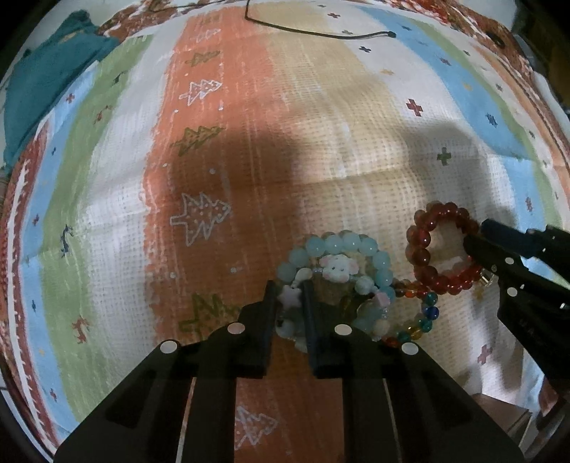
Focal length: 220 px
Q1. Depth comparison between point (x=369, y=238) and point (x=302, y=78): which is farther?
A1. point (x=302, y=78)

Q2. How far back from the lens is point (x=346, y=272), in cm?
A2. 11.9

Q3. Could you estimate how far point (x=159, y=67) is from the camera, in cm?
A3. 17.0

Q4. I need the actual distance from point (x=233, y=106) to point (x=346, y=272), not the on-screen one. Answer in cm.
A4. 15.0

